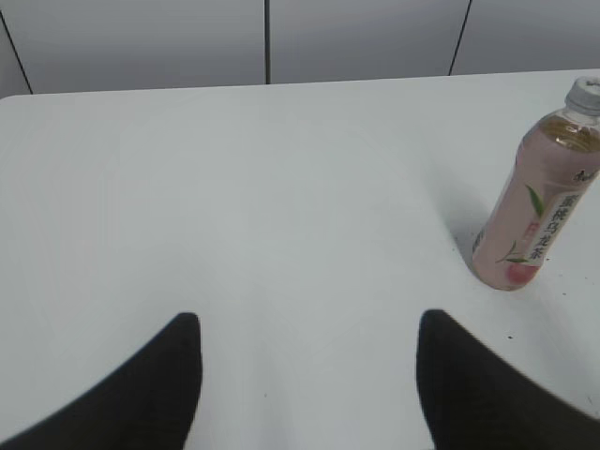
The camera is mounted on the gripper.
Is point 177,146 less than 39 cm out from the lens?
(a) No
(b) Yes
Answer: (a) No
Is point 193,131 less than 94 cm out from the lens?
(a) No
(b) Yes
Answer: (b) Yes
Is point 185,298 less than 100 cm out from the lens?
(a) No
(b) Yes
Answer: (b) Yes
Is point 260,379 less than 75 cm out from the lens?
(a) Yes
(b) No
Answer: (a) Yes
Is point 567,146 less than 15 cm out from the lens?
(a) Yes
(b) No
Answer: (b) No
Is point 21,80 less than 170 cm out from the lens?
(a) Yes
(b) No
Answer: (a) Yes
